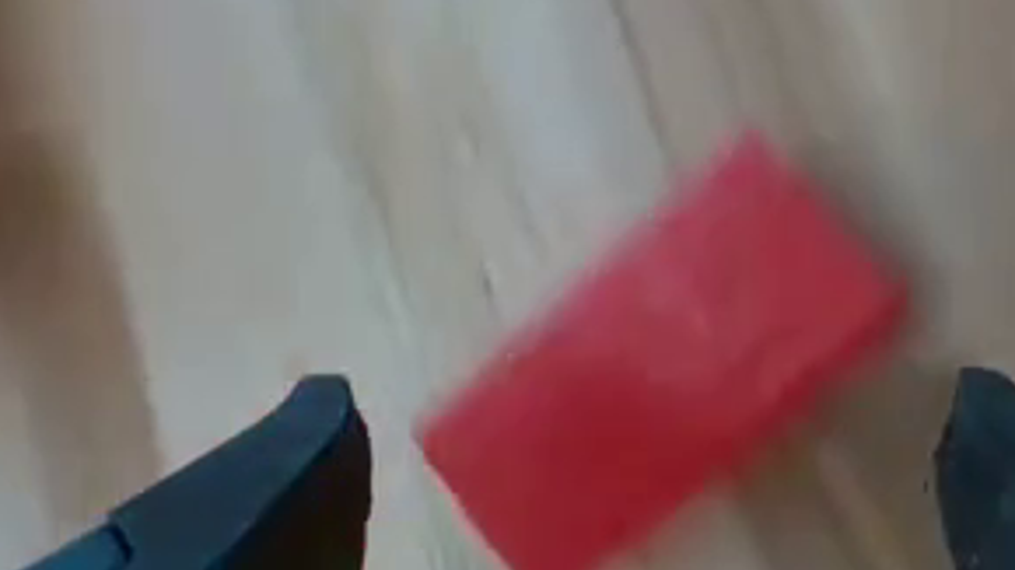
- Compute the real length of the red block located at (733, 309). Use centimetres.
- 6.1 centimeters.
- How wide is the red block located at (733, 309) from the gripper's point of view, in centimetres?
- 3.1 centimeters.
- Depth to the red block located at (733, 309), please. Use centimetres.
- 14.2 centimeters.
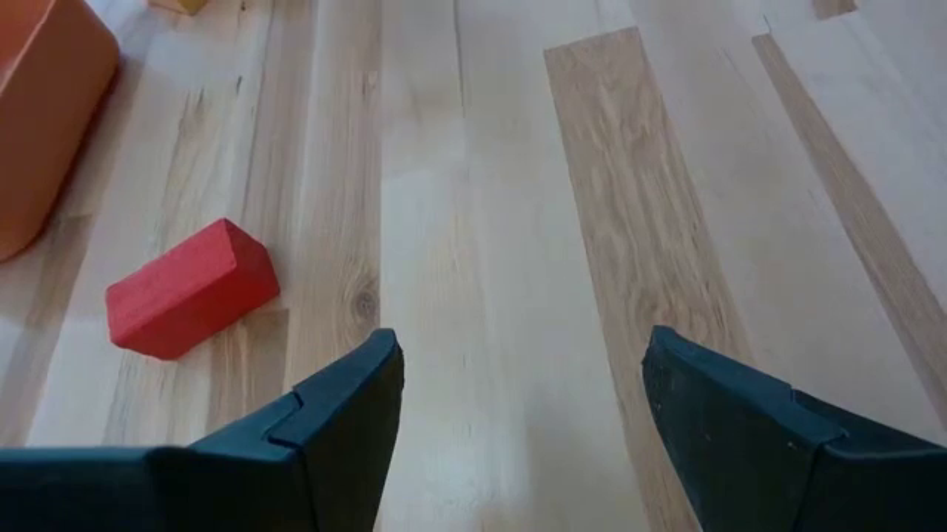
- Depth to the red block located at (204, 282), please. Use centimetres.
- 19.5 centimeters.
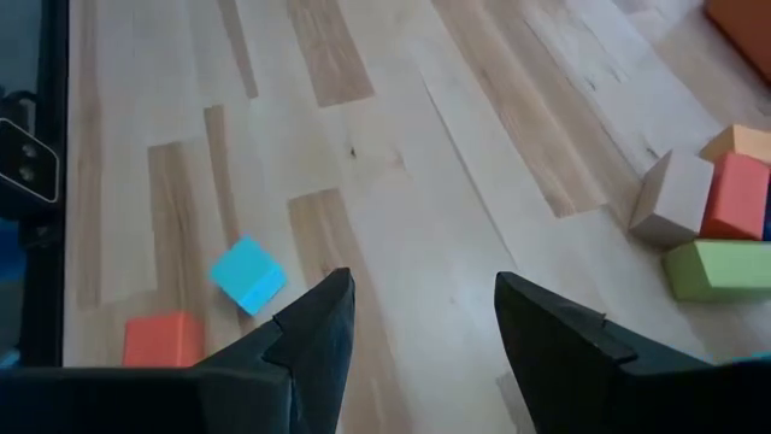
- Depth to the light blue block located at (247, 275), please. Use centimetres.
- 21.6 centimeters.
